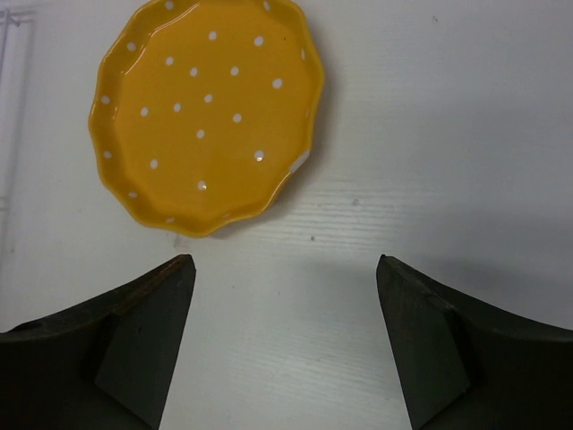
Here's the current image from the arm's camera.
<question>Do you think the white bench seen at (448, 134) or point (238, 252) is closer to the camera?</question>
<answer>The white bench seen at (448, 134).</answer>
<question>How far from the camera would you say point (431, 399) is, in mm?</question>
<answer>Around 92 millimeters.</answer>
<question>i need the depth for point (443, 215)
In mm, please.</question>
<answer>Around 221 millimeters.</answer>
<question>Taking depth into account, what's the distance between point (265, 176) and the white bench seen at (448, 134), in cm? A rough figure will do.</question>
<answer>Around 12 centimeters.</answer>
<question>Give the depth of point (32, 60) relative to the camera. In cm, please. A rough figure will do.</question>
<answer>Around 35 centimeters.</answer>
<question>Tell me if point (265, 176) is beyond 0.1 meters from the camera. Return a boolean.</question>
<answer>True</answer>
